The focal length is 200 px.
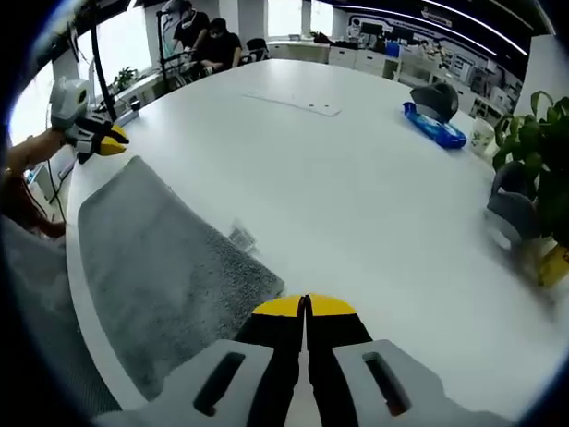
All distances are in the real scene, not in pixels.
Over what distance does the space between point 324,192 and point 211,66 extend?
2324mm

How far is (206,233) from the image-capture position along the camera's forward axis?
19.3 cm

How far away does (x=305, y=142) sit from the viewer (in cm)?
28.5

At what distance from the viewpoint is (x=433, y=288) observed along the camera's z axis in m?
0.14

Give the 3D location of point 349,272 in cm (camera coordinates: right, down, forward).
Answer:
(5.7, 5.3, 16.2)

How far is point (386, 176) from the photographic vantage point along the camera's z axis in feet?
0.77

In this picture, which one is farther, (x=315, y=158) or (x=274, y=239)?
(x=315, y=158)

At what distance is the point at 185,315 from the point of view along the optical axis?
0.14m

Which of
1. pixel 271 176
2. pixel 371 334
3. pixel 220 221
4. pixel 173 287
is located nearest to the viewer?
pixel 371 334

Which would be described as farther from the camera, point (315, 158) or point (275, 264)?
point (315, 158)

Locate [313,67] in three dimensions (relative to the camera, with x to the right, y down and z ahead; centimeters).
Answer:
(11.6, -64.0, 67.9)

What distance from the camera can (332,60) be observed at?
6.520 feet

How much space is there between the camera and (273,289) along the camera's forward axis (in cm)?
15.2

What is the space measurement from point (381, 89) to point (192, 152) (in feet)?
1.99

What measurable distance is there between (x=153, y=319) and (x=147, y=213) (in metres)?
0.14

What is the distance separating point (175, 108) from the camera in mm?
460

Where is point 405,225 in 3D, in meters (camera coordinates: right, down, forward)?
(0.134, 0.014, 0.186)

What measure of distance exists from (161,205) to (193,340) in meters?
0.17

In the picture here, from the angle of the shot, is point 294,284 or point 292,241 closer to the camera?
point 294,284

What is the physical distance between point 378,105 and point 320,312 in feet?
1.62

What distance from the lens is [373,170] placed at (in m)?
0.24

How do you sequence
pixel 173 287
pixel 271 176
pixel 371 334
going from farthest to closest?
pixel 271 176 > pixel 173 287 > pixel 371 334

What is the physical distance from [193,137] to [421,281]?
0.41 m
